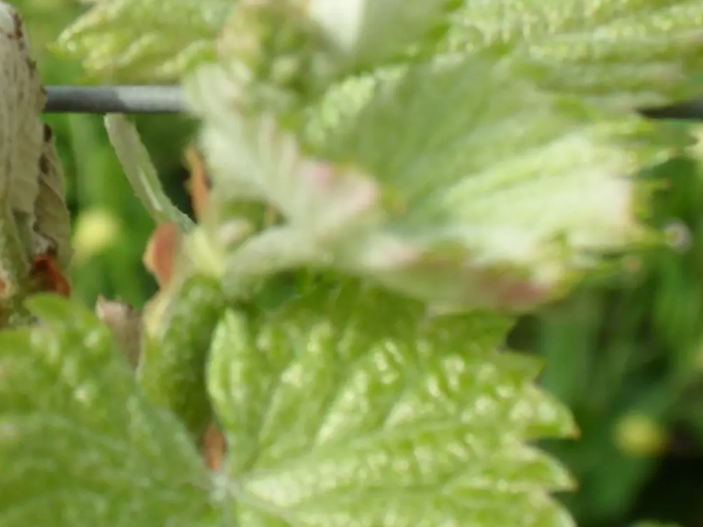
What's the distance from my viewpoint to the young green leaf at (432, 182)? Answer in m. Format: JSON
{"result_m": 0.11}
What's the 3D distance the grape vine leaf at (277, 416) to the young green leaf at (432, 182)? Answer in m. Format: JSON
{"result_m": 0.02}
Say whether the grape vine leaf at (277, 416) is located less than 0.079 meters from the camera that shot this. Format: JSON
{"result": false}
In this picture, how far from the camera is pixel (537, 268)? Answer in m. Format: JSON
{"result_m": 0.11}
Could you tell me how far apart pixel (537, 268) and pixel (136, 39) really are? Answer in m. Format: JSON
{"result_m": 0.03}
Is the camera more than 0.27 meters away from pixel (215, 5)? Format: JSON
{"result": false}
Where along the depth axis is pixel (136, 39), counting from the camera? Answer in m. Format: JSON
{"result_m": 0.12}
